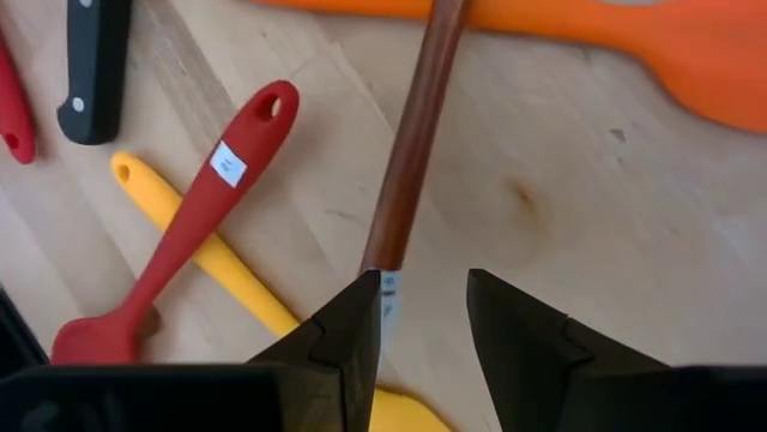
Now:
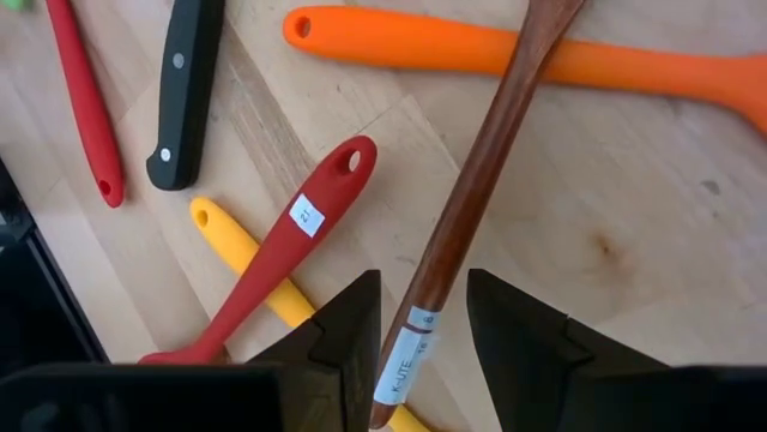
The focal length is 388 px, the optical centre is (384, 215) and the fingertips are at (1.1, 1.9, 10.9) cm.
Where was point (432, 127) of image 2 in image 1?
[358, 76]
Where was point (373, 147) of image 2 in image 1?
[294, 92]
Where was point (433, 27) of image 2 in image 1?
out of view
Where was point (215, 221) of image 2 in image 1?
[137, 176]
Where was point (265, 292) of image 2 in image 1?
[191, 248]
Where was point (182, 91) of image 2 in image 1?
[92, 33]
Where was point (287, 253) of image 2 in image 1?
[210, 206]
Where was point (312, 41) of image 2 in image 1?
out of view
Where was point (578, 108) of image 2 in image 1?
[495, 54]
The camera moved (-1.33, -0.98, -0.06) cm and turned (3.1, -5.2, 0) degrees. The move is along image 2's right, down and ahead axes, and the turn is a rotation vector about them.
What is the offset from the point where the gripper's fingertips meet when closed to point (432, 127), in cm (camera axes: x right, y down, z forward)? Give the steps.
In image 1: (358, 76)
Lens distortion: small
Corrected for the turn = (358, 76) rotated by (-3.1, 5.2, 0) degrees = (393, 100)
Shift in x = 393 − 432 = -39 px
Pixels from centre = 393 − 384 = 9 px
Depth = (focal length × move right − pixels from centre × move ahead) / shift = (388 × (-1.33) − 9 × (-0.06)) / (-39) = (-516.04 − (-0.54)) / (-39) = -515.5 / (-39) = 13.2 cm
Right of the camera = (x − centre x) × depth / focal length = (432 − 384) × 13.2 / 388 = 1.6 cm
Down from the camera = (y − centre y) × depth / focal length = (127 − 215) × 13.2 / 388 = -3.0 cm
Offset = (right, down, depth) − fingertips = (1.6, -3.0, 13.2) − (1.1, 1.9, 10.9) = (0.5, -4.9, 2.3) cm
Is that point where the fingertips would close? no
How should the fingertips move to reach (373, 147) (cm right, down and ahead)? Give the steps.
In image 1: (294, 92)
Lens distortion: small
Corrected for the turn = (294, 92) rotated by (-3.1, 5.2, 0) degrees = (332, 117)
Shift in x = 332 − 373 = -41 px
Pixels from centre = 332 − 384 = -52 px
Depth = (focal length × move right − pixels from centre × move ahead) / shift = (388 × (-1.33) − (-52) × (-0.06)) / (-41) = (-516.04 − 3.12) / (-41) = -519.16 / (-41) = 12.7 cm
Right of the camera = (x − centre x) × depth / focal length = (373 − 384) × 12.7 / 388 = -0.4 cm
Down from the camera = (y − centre y) × depth / focal length = (147 − 215) × 12.7 / 388 = -2.2 cm
Offset = (right, down, depth) − fingertips = (-0.4, -2.2, 12.7) − (1.1, 1.9, 10.9) = (-1.5, -4.1, 1.8) cm
Is that point where the fingertips would close? no
